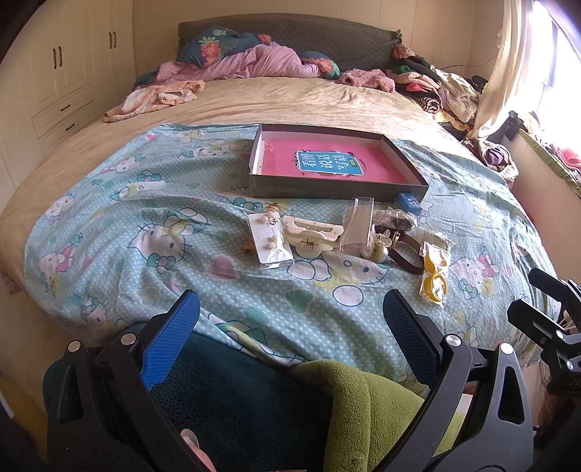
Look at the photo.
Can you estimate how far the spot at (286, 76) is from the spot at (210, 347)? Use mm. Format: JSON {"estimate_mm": 1601}
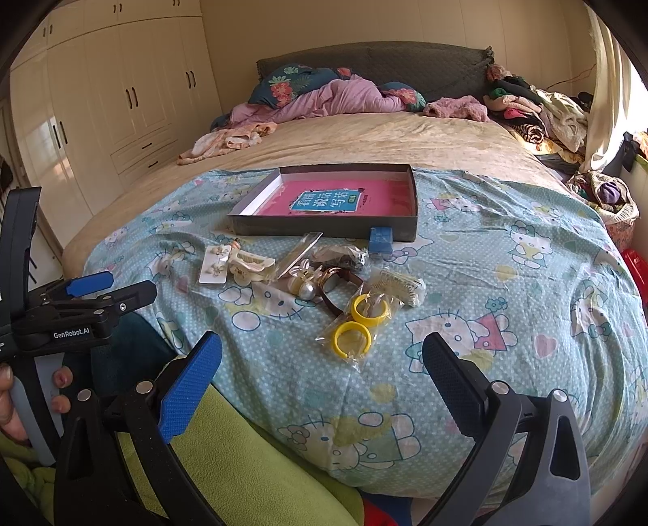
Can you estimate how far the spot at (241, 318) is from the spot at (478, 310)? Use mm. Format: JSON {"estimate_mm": 269}
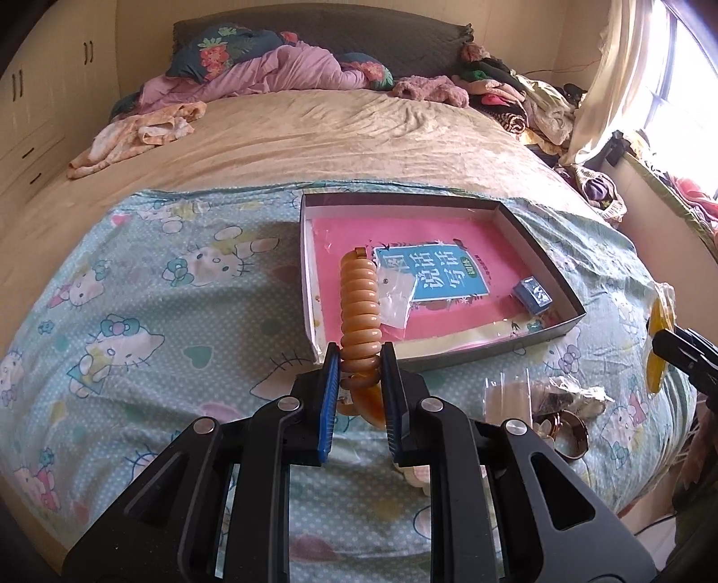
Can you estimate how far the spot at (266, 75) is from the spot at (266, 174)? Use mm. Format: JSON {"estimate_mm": 1032}
